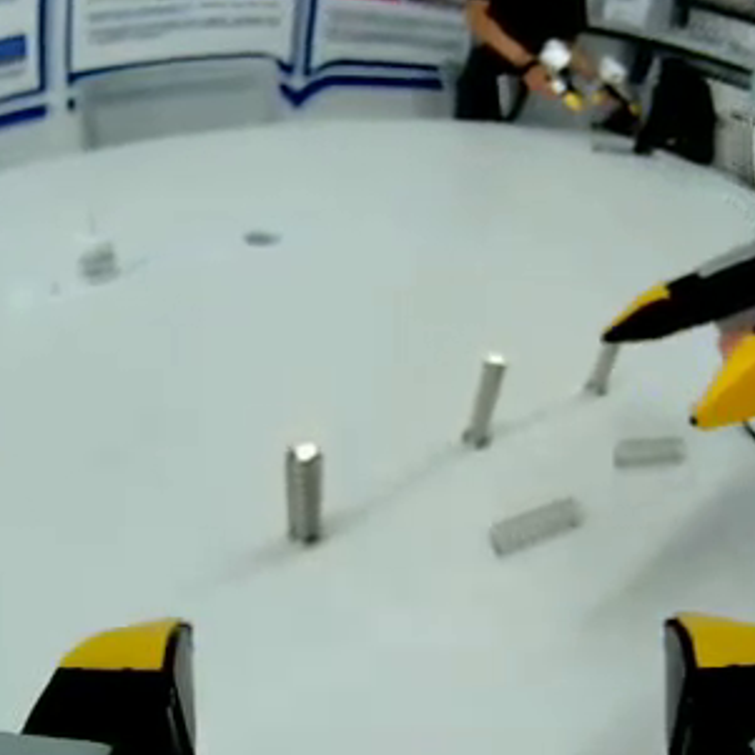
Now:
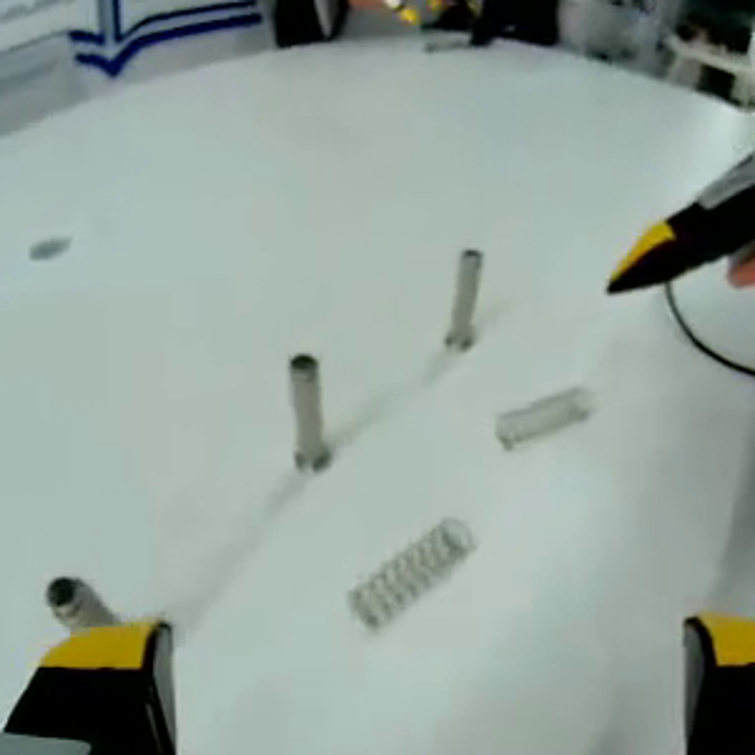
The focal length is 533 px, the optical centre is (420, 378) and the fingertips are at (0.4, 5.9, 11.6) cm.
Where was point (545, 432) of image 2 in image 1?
[650, 463]
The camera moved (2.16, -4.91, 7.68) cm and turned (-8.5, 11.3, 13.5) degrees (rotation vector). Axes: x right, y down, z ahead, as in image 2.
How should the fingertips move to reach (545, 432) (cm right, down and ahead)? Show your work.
Match in image 1: (650, 463)
Lens distortion: noticeable, but triangulation still works here
Corrected for the turn = (650, 463) rotated by (8.5, -11.3, -13.5) degrees = (537, 341)
Shift in y = 341 - 432 = -91 px
Pixels from centre = 341 - 378 = -37 px
Depth = (focal length * move down - pixels from centre * move ahead) / shift = (533 * (-4.91) - (-37) * 7.68) / (-91) = (-2617.03 - (-284.16)) / (-91) = -2332.87 / (-91) = 25.6 cm
Right of the camera ~ 6.2 cm
Down from the camera ~ 2.7 cm
Offset = (right, down, depth) - fingertips = (6.2, 2.7, 25.6) - (0.4, 5.9, 11.6) = (5.8, -3.2, 14.0) cm
Between the fingers? no
